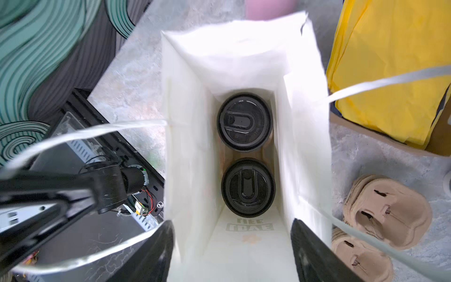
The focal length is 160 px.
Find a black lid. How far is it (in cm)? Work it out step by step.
Pixel: (248, 187)
Opposite edges: (230, 166), (265, 210)
Size in the image = √((265 − 230)² + (210 − 166)²) = 56 px
Real size ≈ 8.3 cm
Depth = focal length × real size / size in the image = 160 × 8.3 / 56 = 23.7 cm
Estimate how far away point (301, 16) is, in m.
0.111
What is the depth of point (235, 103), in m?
0.244
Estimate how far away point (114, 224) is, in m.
0.426
